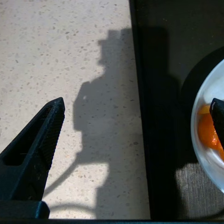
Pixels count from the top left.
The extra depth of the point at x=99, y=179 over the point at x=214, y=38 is 1.1 inches.
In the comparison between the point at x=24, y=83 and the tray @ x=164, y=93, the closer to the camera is the tray @ x=164, y=93.
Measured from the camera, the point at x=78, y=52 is 8.7 inches away.
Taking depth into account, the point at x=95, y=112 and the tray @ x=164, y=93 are 3.0 inches apart.
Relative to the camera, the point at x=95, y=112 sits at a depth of 8.6 inches.
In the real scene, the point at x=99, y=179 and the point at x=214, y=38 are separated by 7.3 inches, point to point.
